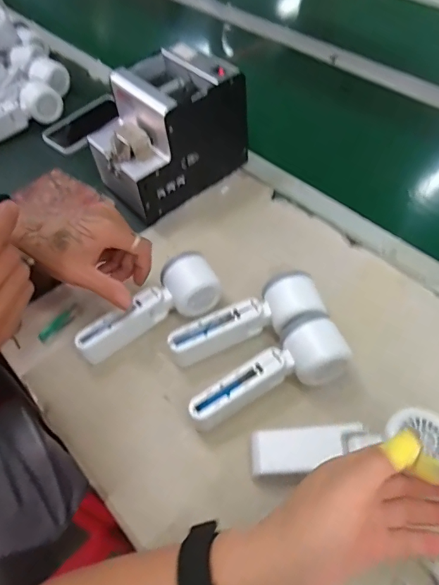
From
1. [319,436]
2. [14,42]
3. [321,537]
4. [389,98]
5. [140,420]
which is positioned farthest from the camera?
[389,98]

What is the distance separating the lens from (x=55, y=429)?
1.439 feet

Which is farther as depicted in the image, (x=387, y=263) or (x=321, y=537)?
(x=387, y=263)

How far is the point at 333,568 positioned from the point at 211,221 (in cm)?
42.5

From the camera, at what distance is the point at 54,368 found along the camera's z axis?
1.554 ft

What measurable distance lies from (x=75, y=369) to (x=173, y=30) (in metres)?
1.778

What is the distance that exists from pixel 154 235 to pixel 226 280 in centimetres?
11.1

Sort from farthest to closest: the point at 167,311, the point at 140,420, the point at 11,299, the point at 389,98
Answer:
the point at 389,98, the point at 167,311, the point at 140,420, the point at 11,299

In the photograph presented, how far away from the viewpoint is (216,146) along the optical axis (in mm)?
583

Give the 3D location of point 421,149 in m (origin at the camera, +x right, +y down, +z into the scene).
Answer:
(0.702, -0.498, 1.556)

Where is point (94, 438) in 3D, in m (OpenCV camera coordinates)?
(-0.120, 0.140, 0.430)

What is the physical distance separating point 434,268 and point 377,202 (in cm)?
129.4

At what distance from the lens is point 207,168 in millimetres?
600

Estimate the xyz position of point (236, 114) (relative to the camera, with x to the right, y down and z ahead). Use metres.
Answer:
(0.022, -0.227, 0.568)

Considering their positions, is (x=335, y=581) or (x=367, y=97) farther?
(x=367, y=97)

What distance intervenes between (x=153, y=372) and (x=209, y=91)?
0.329 metres

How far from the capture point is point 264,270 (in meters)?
0.562

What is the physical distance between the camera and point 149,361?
476 millimetres

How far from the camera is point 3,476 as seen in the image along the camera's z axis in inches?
21.60

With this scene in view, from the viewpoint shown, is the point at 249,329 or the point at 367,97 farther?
the point at 367,97

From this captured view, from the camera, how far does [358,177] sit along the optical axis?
1.680m

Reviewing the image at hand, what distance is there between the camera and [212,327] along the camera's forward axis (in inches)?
18.10

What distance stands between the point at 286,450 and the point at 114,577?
16.8cm
